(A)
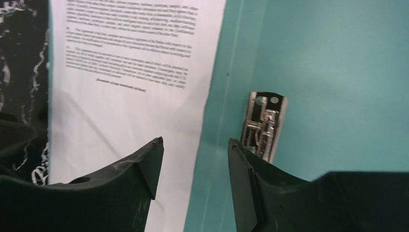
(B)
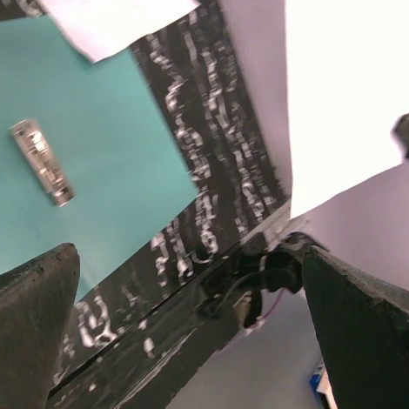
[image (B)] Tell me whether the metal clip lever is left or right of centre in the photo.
Left
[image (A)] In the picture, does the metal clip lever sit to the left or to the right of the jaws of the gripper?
Right
